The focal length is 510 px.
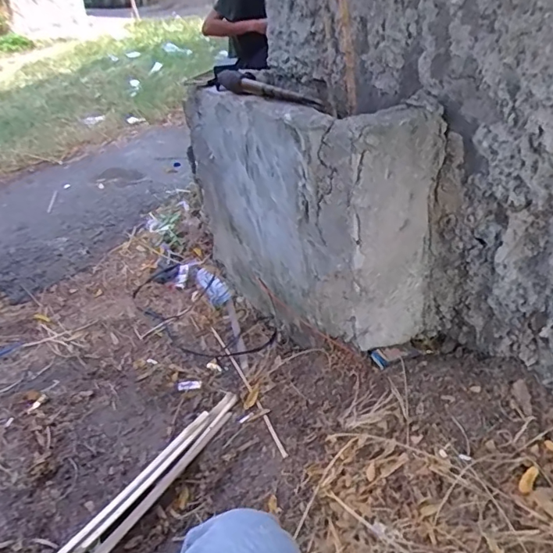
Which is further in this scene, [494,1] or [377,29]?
[377,29]

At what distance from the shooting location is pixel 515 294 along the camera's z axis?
98.7cm

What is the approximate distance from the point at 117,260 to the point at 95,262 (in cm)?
9.1

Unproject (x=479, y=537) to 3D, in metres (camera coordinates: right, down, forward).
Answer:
(0.338, 0.436, 0.849)

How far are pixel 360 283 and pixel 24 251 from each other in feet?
4.31

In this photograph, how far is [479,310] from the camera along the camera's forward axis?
109.7 cm

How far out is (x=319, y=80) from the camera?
1.29 meters

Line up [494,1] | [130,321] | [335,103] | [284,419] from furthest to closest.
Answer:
[130,321]
[335,103]
[284,419]
[494,1]

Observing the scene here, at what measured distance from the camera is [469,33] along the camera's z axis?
0.89 metres

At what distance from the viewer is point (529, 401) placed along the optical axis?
993mm

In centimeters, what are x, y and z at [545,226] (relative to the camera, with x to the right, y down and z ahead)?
(47.5, -8.7, 89.7)

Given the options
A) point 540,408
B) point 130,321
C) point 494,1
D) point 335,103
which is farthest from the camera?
point 130,321

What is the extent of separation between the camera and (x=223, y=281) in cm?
155.8

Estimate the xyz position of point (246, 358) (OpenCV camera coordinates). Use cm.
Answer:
(-7.7, 21.2, 130.8)

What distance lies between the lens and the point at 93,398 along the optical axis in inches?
51.21

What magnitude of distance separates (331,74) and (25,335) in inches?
45.20

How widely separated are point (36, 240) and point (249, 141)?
1.11 metres

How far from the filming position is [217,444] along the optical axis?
3.611ft

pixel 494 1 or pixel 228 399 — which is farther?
pixel 228 399

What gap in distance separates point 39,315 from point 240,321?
2.148ft

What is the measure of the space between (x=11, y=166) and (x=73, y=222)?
876 mm

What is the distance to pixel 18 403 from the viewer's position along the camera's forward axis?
1304 mm

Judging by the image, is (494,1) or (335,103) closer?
(494,1)
